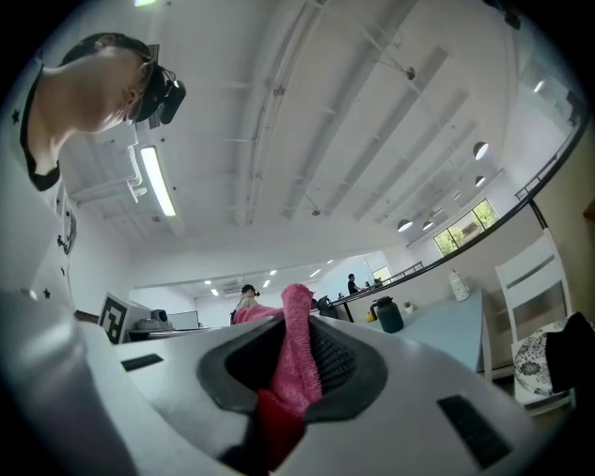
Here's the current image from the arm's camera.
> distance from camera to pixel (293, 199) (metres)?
Approximately 3.67 metres
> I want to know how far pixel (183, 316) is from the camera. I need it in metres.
Approximately 2.82 metres
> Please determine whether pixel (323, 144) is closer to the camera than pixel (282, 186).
Yes
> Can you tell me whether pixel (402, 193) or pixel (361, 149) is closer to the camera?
Pixel (361, 149)
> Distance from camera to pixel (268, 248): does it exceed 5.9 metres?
No
